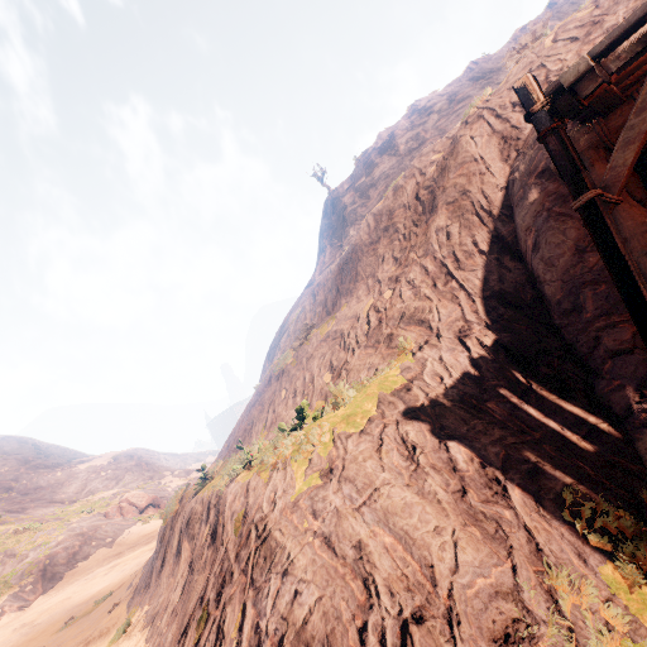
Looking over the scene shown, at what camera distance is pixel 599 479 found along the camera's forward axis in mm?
4702

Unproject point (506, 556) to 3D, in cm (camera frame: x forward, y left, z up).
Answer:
(390, -174, -223)

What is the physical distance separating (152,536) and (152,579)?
20278mm

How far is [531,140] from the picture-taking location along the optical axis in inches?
309

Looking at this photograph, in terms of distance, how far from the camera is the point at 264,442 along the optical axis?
27.5ft

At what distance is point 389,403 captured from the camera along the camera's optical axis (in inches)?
238

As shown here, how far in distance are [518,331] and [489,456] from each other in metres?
2.92

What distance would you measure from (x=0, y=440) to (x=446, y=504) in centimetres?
8045

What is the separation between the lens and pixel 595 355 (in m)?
5.93

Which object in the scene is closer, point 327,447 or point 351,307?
point 327,447

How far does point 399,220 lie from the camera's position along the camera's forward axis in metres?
12.1

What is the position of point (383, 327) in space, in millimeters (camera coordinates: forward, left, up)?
(8967, -1305, -109)

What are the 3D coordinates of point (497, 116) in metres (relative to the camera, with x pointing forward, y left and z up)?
(9.15, -3.77, 4.49)

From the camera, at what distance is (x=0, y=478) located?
5118 centimetres

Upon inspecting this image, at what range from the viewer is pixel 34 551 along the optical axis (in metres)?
28.0

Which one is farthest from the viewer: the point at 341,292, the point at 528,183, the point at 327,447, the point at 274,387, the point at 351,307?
the point at 341,292

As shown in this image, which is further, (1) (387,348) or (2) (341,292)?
(2) (341,292)

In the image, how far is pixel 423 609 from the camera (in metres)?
3.54

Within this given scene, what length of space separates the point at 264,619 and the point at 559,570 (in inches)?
111

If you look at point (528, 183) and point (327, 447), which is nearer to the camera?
point (327, 447)

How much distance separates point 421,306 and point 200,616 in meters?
6.46

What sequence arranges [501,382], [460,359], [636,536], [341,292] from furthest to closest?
[341,292]
[460,359]
[501,382]
[636,536]

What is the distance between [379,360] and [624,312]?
12.8 ft
